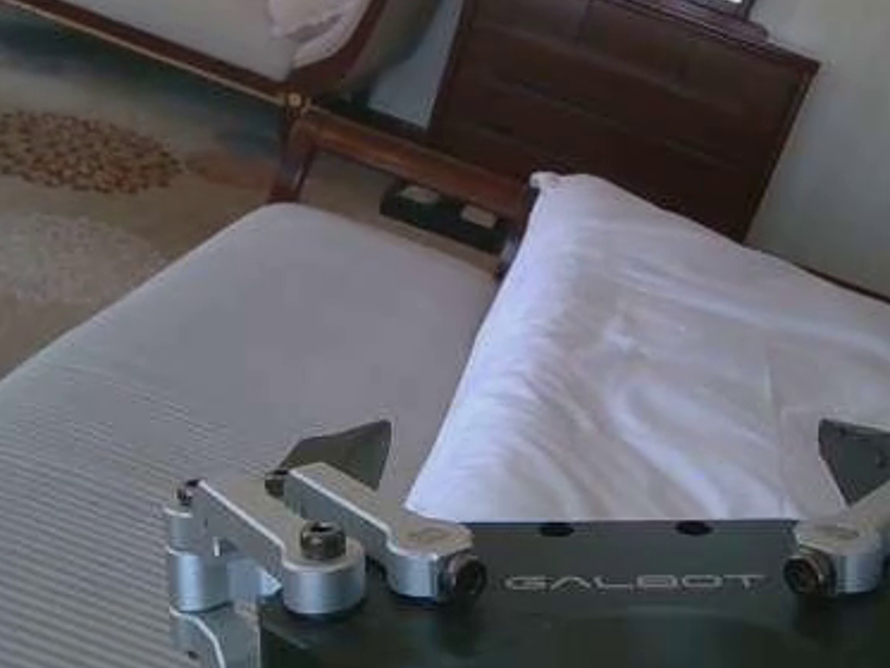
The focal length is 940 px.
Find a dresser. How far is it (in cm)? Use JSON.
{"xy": [581, 70], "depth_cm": 310.9}
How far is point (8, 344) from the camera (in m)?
1.739
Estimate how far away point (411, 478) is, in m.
1.043
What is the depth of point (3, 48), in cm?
315.5
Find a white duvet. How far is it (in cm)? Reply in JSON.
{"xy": [654, 373], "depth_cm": 109.4}
